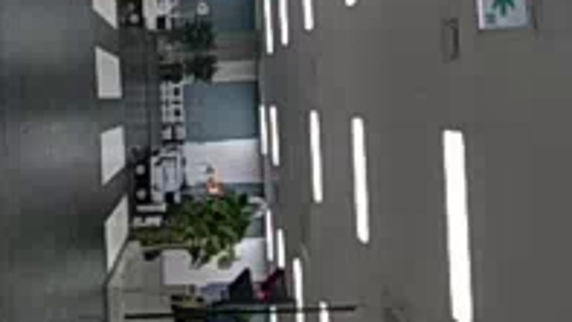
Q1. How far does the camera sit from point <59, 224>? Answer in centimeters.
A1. About 443.9 cm.

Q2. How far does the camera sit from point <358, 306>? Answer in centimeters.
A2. About 719.1 cm.

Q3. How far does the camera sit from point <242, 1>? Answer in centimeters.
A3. About 881.3 cm.

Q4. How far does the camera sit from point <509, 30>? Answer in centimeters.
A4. About 352.9 cm.

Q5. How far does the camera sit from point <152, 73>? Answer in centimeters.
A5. About 842.2 cm.

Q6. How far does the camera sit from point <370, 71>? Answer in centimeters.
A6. About 622.0 cm.

